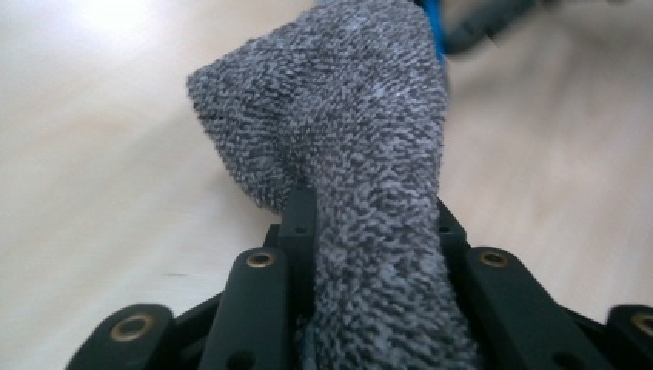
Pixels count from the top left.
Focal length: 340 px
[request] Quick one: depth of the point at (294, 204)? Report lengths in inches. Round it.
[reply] 3
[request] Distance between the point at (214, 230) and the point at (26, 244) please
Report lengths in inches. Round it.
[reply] 3
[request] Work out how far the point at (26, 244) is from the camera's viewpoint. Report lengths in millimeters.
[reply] 124
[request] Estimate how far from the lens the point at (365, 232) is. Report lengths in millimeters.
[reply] 67
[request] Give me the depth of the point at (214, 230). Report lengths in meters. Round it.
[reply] 0.14
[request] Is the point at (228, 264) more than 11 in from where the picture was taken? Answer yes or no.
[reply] no
